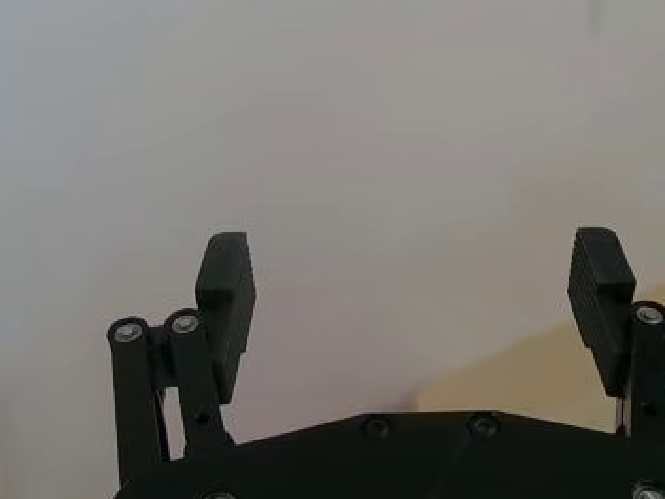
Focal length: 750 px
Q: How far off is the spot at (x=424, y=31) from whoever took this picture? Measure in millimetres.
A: The spot at (x=424, y=31) sits about 477 mm away.
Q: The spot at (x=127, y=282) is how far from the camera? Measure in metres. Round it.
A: Its depth is about 0.41 m.
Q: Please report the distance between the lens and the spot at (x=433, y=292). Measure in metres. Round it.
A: Approximately 0.52 m.
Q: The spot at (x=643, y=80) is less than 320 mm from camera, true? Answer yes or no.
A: no
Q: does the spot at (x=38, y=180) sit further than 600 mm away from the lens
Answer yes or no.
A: no
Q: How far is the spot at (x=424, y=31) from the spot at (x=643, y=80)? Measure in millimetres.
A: Around 240 mm, point to point.
